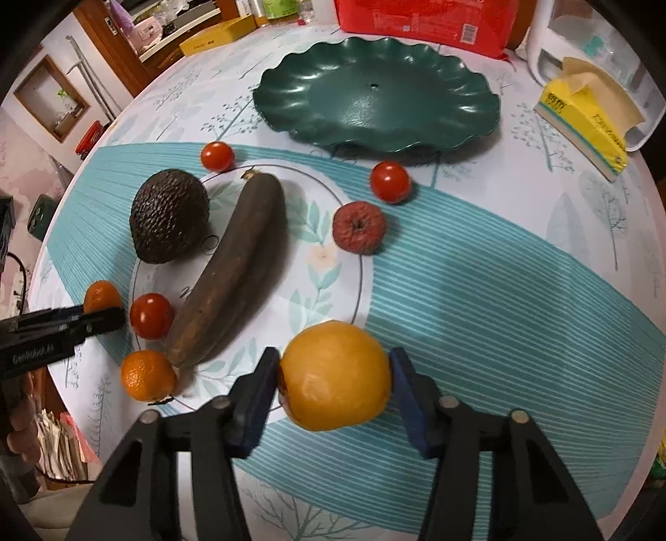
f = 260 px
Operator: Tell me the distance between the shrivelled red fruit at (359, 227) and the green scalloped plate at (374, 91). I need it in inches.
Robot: 6.7 inches.
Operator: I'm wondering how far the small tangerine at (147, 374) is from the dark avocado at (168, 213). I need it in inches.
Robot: 3.9 inches.
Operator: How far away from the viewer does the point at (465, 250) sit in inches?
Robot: 5.8 inches.
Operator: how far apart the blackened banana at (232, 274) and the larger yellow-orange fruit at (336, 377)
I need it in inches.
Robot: 3.0 inches.
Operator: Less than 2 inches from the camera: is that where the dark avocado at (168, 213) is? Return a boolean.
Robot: False
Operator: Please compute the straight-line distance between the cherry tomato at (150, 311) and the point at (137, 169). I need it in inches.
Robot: 8.6 inches.
